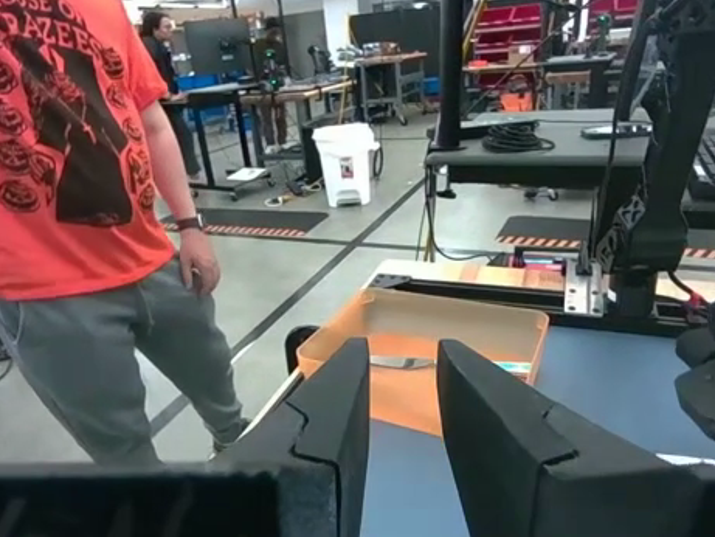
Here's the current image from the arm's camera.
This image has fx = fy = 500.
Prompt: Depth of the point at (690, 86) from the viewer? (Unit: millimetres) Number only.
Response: 491

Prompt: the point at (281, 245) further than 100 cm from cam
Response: Yep

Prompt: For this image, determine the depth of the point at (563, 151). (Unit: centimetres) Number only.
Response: 100.2

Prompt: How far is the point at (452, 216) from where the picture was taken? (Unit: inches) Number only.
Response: 144.1

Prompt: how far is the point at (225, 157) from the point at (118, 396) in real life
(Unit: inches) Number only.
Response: 178.5

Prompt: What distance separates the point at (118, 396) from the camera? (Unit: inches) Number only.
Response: 37.8

